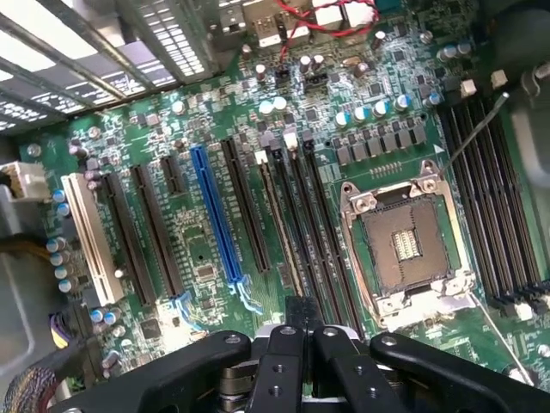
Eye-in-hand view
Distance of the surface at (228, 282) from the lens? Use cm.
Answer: The camera is 21.6 centimeters from the surface at (228, 282).
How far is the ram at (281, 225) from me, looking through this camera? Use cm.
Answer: Roughly 22.1 centimeters from the viewpoint.
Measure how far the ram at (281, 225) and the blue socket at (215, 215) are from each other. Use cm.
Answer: Best guess: 4.3 centimeters.
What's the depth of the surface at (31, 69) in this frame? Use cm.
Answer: Somewhere near 15.5 centimeters.
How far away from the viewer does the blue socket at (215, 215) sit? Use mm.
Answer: Somewhere near 215 millimeters.
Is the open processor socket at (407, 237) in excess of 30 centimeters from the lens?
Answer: no
